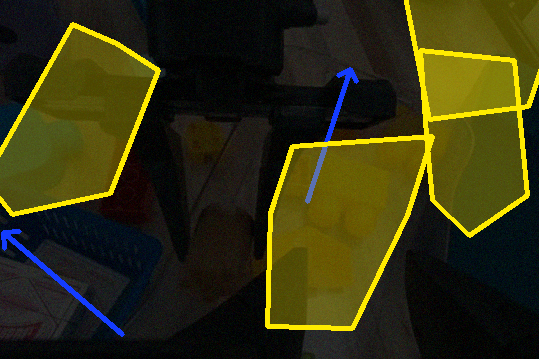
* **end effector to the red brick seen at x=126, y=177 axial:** 0.194 m
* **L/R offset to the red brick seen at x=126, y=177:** left by 0.166 m
